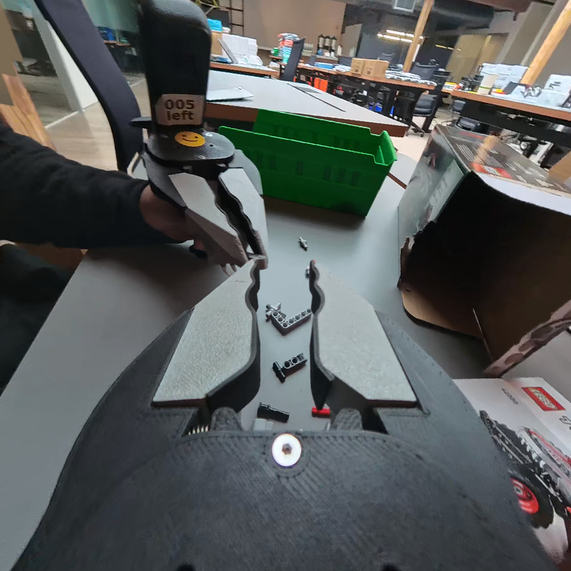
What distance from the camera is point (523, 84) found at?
3.22 meters

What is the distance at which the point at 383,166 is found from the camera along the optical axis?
14.37 inches

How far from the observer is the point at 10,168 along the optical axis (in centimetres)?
25.3

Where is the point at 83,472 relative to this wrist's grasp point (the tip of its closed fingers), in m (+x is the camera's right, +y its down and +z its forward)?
(-0.041, 0.053, -0.103)

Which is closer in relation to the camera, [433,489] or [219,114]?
[433,489]

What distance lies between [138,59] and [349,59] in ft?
13.89

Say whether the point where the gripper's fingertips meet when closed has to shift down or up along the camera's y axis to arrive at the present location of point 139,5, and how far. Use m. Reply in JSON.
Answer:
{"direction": "up", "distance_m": 0.160}

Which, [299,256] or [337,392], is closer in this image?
[337,392]

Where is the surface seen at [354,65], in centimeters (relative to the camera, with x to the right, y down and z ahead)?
(80.3, -256.6, 279.5)

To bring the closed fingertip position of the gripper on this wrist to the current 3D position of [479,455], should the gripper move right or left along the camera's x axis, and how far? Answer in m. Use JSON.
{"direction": "right", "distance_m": 0.043}

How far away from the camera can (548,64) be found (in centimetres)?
454.9

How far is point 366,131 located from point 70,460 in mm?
624

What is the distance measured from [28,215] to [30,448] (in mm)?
249

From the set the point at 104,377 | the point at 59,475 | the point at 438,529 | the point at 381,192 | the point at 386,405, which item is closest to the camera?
the point at 438,529

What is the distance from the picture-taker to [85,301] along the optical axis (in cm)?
23.7

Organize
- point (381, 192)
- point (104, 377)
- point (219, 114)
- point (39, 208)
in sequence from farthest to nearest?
point (219, 114) > point (381, 192) > point (39, 208) > point (104, 377)

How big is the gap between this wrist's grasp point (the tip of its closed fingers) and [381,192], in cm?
47.4

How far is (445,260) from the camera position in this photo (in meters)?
0.36

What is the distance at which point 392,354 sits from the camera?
0.250ft

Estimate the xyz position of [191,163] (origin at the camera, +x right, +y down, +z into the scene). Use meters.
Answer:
(-0.079, -0.103, 0.202)

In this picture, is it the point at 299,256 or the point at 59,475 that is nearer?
the point at 59,475

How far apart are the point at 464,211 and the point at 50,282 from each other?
1.822 ft

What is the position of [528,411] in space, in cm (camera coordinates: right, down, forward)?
(18.7, 9.6, 18.4)

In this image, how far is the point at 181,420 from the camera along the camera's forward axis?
5.9 cm

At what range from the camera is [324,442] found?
0.05m

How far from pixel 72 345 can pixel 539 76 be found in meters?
7.93

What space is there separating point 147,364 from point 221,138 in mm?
230
